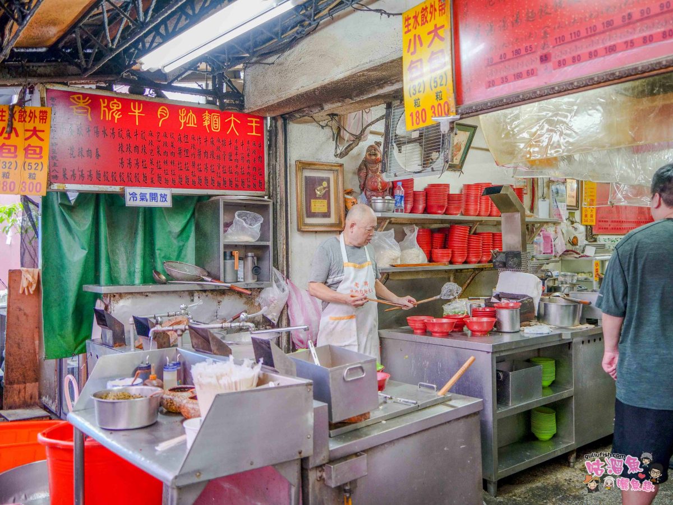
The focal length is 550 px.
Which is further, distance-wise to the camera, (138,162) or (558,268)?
(558,268)

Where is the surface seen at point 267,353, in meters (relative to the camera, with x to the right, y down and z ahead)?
(-0.30, 0.44, 2.34)

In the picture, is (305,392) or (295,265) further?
(295,265)

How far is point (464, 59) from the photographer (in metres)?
3.01

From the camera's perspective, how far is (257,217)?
515 cm

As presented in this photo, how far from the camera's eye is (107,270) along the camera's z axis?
15.2ft

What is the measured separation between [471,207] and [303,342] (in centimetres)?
250

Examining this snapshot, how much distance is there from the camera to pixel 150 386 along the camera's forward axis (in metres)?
2.55

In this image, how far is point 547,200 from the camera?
7598mm

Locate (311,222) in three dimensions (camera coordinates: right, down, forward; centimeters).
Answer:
(-24, -29, 529)

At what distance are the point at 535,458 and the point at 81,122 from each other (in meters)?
4.39

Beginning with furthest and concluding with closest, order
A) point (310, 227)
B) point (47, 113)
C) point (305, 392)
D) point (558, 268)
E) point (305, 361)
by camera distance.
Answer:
point (558, 268) > point (310, 227) > point (47, 113) > point (305, 361) > point (305, 392)

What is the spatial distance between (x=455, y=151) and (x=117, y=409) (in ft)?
14.2

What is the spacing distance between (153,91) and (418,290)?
11.0 feet

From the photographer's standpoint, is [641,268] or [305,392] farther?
[641,268]

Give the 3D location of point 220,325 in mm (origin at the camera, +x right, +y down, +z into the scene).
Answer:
(-668, 422, 3131)

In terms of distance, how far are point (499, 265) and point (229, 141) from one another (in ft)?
8.94

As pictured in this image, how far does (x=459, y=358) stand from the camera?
399cm

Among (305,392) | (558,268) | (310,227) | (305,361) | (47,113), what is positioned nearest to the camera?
(305,392)

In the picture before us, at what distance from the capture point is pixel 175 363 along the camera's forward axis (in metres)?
2.81

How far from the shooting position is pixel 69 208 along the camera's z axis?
452 centimetres

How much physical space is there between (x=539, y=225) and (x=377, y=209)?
3.00m

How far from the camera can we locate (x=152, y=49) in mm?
3936
